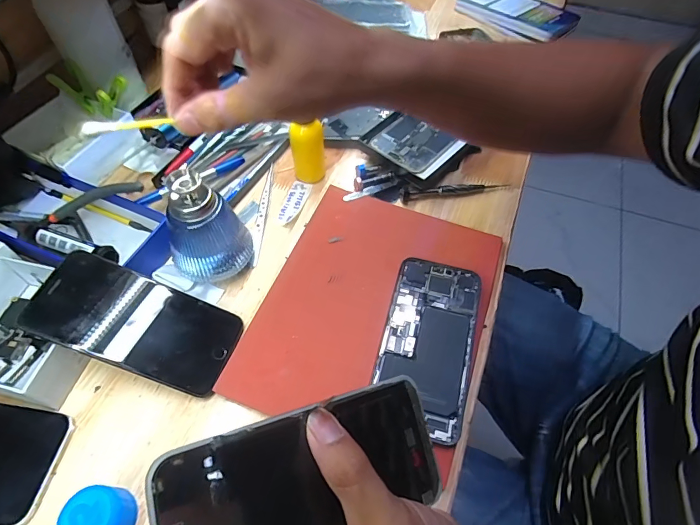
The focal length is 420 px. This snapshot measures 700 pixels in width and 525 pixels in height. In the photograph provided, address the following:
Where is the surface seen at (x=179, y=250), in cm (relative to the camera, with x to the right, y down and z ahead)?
(-15.5, -1.1, 37.9)

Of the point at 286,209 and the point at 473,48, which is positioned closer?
the point at 473,48

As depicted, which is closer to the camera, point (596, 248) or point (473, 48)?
point (473, 48)

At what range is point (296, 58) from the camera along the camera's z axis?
0.22 metres

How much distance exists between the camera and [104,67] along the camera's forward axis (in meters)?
0.48

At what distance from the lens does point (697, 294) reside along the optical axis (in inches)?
43.44

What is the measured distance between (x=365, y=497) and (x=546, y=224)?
1319 millimetres

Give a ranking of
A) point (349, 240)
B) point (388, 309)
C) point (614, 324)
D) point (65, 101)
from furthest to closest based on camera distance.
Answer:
point (614, 324) > point (65, 101) > point (349, 240) > point (388, 309)

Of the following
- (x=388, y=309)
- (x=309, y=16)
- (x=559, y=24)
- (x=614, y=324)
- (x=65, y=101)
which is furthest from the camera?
(x=614, y=324)

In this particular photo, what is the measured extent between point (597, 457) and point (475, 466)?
0.15 metres

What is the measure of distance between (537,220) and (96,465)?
52.36 inches

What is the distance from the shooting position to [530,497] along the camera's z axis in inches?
16.78

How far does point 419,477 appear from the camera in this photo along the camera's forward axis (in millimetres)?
243

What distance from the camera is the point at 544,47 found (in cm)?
29.5

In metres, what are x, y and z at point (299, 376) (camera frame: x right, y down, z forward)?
(-0.042, 0.095, 0.347)

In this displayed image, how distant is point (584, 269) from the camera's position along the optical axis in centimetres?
124.5

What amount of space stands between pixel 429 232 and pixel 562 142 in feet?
0.48

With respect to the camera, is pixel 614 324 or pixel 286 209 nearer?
pixel 286 209

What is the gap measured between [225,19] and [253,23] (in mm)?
14

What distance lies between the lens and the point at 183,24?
8.49 inches

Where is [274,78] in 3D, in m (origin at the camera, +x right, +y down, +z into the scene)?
(-0.040, -0.098, 0.222)

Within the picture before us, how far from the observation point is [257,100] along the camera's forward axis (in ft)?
0.74

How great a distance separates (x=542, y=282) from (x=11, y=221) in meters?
0.97
